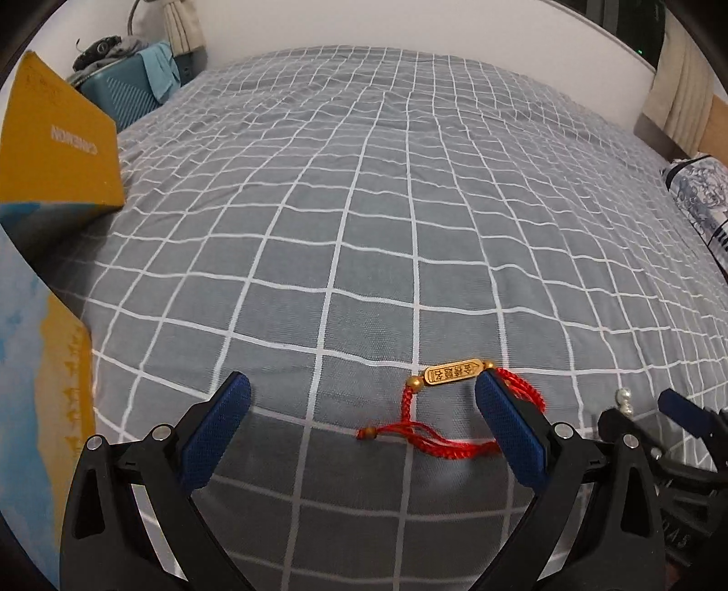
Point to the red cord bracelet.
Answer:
[437,423]

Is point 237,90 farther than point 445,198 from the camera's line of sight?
Yes

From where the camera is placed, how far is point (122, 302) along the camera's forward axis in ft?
0.47

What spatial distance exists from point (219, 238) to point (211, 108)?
20.68 inches

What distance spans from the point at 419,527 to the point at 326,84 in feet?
2.38

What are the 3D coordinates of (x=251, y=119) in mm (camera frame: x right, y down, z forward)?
(-187, -302, 374)

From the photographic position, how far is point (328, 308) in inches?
5.88

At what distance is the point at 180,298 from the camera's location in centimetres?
14.8

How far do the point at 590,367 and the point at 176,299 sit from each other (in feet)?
0.86

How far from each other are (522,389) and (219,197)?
26.7cm

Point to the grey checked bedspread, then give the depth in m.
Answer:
(364, 227), 0.189 m

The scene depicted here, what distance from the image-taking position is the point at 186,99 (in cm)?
50.0

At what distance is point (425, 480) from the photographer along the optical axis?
100 mm

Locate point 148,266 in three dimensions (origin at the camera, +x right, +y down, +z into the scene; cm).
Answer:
(-16.2, -2.4, 16.6)

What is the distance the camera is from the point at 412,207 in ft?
0.69

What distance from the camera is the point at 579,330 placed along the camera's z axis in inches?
5.68

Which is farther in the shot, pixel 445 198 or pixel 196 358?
pixel 445 198

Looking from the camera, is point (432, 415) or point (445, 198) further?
point (445, 198)

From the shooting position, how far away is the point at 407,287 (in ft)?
0.53
